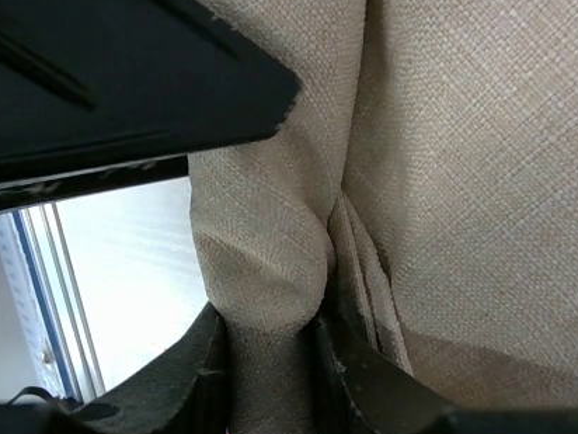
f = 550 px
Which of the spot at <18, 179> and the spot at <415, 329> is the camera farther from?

The spot at <415, 329>

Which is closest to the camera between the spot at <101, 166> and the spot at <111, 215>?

The spot at <101, 166>

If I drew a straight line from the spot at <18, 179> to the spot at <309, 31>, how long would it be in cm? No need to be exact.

6 cm

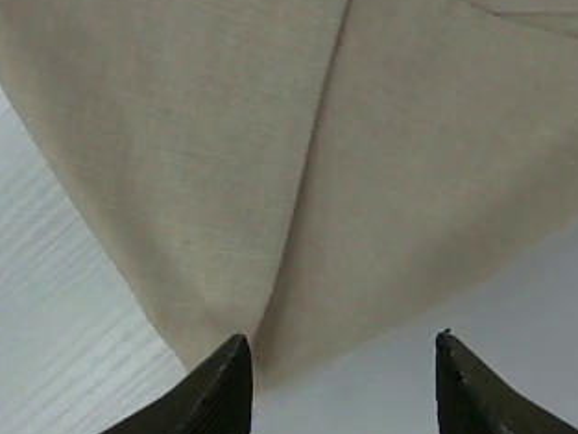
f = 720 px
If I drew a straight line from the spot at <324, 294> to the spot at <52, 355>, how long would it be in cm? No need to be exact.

10 cm

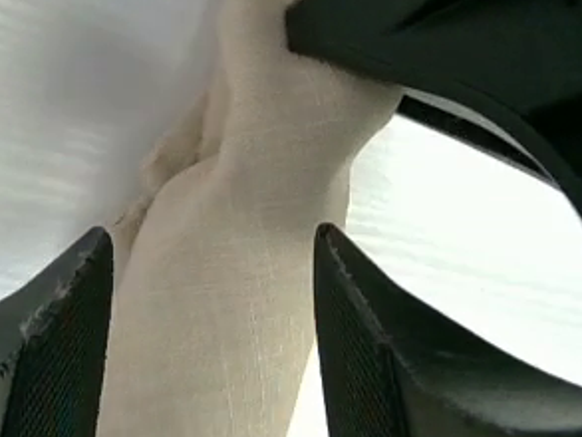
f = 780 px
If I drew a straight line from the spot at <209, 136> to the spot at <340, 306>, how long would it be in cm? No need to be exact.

10 cm

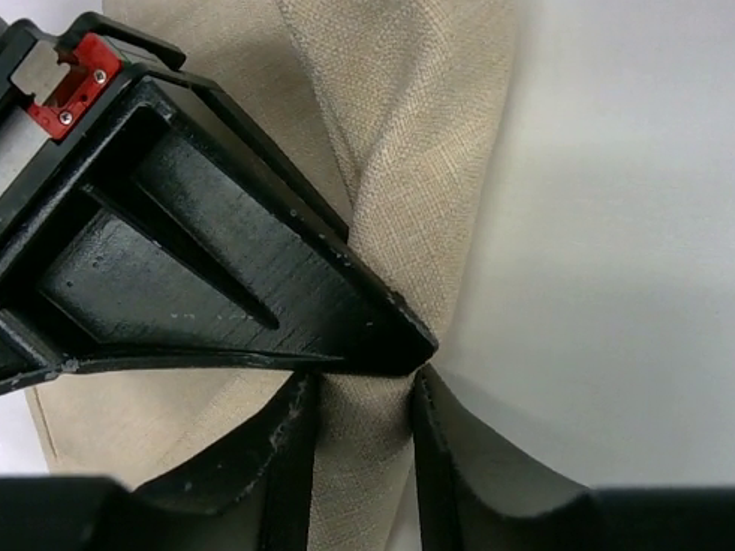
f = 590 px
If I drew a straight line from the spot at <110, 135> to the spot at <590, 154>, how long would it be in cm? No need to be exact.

10 cm

